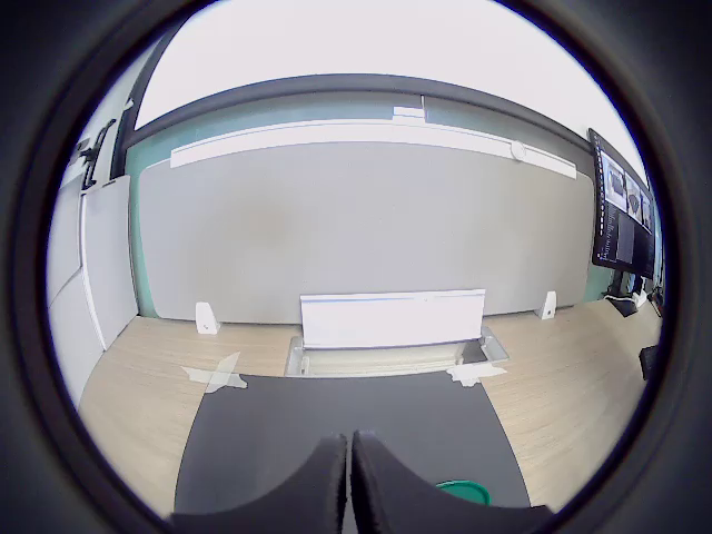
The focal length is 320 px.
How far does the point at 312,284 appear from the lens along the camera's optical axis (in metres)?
0.49

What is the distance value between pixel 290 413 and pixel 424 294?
28.2 cm

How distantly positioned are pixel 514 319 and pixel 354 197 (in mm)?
381

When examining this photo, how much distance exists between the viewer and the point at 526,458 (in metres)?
0.23

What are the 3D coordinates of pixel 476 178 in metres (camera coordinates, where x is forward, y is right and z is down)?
(0.433, 0.181, -0.150)

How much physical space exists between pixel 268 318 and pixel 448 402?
32.4 cm

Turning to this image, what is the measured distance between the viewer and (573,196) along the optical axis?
44.1 cm

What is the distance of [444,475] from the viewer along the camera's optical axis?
0.24 meters

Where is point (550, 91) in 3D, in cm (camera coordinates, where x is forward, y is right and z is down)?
(33.4, 37.2, -35.9)

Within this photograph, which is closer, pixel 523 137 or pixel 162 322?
pixel 523 137

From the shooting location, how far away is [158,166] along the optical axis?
1.289 feet

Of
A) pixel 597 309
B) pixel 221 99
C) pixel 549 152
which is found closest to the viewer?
pixel 221 99

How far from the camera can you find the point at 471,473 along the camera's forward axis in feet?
0.77

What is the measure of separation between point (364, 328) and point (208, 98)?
0.47m

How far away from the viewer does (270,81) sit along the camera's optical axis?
13.39 inches

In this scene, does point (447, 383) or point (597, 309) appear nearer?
point (447, 383)

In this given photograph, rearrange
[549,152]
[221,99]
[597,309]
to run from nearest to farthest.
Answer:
1. [221,99]
2. [549,152]
3. [597,309]

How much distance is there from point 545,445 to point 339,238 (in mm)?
434

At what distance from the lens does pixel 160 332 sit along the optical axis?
1.619 feet

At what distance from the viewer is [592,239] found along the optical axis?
48.1cm

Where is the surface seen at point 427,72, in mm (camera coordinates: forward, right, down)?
(341, 100, -296)

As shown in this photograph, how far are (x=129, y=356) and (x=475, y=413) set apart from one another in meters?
0.59

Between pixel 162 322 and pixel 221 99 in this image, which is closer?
pixel 221 99
